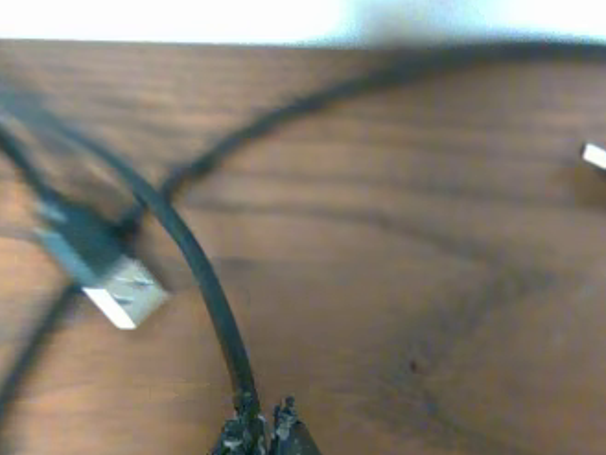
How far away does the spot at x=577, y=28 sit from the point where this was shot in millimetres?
177
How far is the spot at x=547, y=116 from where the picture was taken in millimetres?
170
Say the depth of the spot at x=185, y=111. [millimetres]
159
